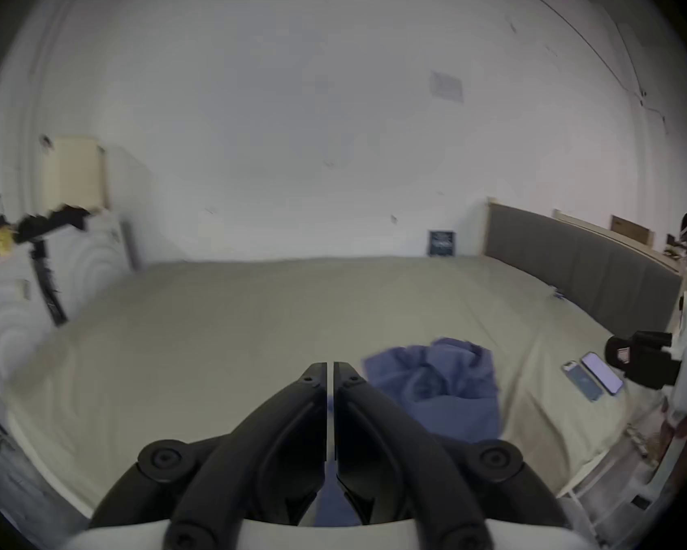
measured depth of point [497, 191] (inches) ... 45
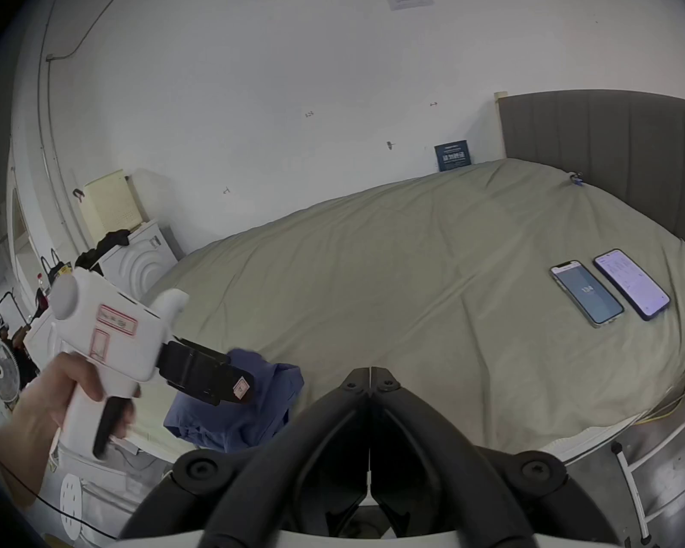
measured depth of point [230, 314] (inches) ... 23
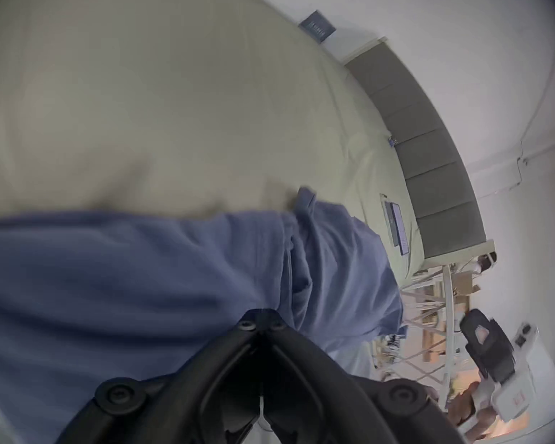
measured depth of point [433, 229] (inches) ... 26
